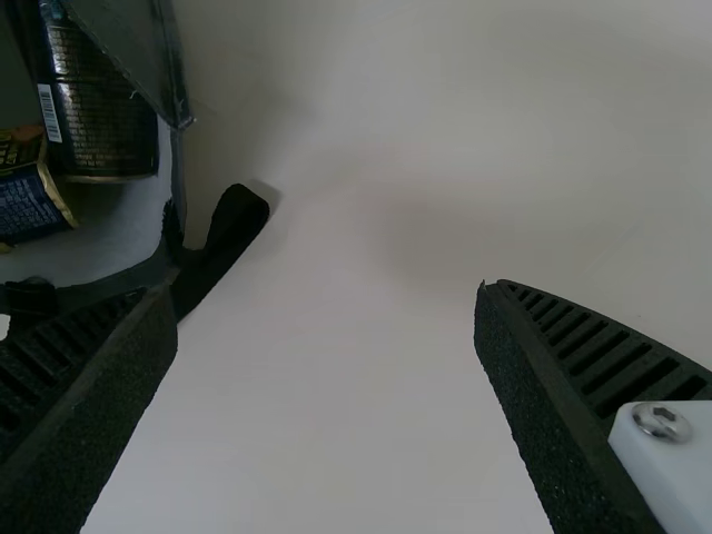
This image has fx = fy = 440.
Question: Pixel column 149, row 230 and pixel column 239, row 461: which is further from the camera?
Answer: pixel column 149, row 230

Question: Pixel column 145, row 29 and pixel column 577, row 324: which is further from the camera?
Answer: pixel column 145, row 29

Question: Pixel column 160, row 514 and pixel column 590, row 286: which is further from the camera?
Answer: pixel column 160, row 514

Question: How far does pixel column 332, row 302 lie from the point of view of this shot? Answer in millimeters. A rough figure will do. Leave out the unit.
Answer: 245

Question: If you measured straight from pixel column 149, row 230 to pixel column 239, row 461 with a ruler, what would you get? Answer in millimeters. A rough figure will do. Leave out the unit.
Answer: 169

